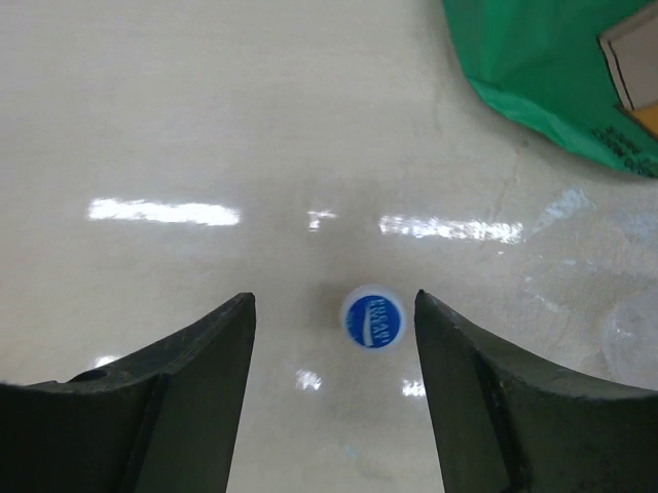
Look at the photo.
Question: Placing a thin print of this photo face down on a lightbox and looking down through the paper, which side would the green bag at pixel 568,67 appear on: right or left?
Answer: left

Question: Which way should I slide the picture under the crop box to centre the green bag at pixel 568,67, left or right?
Answer: left

